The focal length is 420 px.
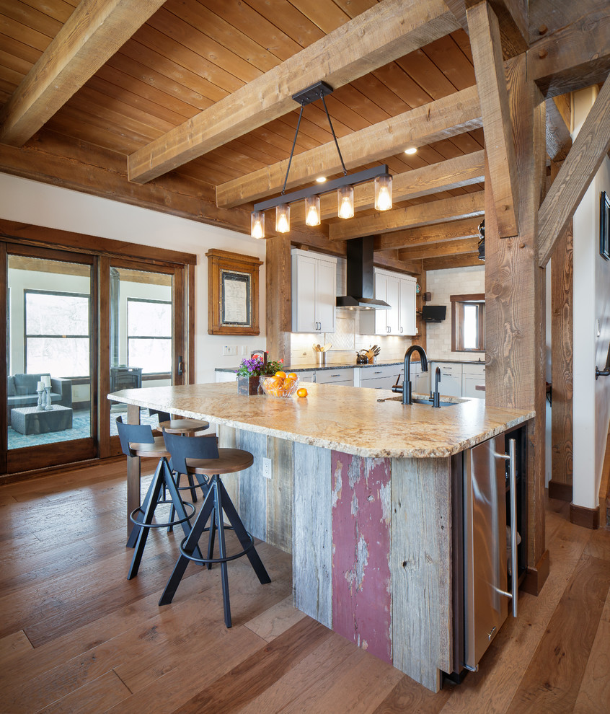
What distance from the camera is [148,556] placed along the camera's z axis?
8.00 ft

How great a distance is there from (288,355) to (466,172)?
287cm

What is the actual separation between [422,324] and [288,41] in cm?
639

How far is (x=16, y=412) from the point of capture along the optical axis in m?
3.66

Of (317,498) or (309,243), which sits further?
(309,243)

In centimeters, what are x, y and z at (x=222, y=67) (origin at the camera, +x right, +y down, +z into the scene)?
(-52, -183, 268)

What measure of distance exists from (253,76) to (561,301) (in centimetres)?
264

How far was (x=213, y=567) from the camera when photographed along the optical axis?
2.34 meters

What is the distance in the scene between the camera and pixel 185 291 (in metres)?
4.76

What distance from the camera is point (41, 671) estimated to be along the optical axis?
5.16 ft

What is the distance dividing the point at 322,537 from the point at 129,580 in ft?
3.66

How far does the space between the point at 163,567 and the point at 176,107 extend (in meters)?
3.16

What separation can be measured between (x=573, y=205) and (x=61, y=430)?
4.29 metres

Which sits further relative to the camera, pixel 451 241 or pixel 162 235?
pixel 451 241

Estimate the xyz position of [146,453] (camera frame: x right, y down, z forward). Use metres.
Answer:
(-0.87, 0.52, 2.31)

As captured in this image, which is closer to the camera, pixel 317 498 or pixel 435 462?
pixel 435 462

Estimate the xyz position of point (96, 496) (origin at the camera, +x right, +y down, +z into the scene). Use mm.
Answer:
(-1648, 1101, 3344)

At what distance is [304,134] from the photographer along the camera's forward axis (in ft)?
11.8

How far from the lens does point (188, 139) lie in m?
3.34

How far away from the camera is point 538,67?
85.2 inches

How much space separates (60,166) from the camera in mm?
3658

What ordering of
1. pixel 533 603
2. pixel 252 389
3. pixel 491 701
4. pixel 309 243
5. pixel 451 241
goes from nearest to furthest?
1. pixel 491 701
2. pixel 533 603
3. pixel 252 389
4. pixel 309 243
5. pixel 451 241

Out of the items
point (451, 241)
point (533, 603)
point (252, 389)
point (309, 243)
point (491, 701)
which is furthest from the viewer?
point (451, 241)
